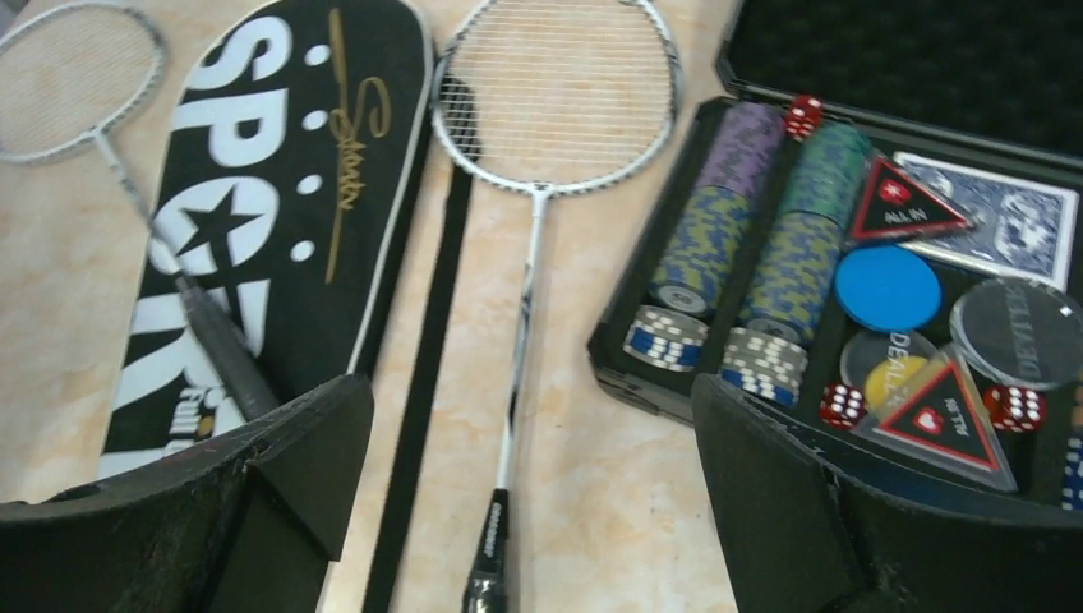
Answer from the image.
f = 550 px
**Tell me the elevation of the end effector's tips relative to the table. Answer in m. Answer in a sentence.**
The drop is 0.197 m.

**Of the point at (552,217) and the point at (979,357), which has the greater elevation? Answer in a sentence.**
The point at (979,357) is higher.

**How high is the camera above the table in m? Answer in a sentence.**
It's 0.340 m up.

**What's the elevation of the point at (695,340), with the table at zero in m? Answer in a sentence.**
Its height is 0.061 m.

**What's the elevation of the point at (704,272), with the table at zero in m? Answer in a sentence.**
It's 0.070 m up.

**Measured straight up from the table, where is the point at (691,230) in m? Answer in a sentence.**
Its height is 0.069 m.

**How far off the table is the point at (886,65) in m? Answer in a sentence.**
It's 0.069 m up.

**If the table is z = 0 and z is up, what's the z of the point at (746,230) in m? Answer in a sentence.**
Its height is 0.060 m.

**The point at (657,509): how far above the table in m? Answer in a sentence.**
It's 0.000 m up.

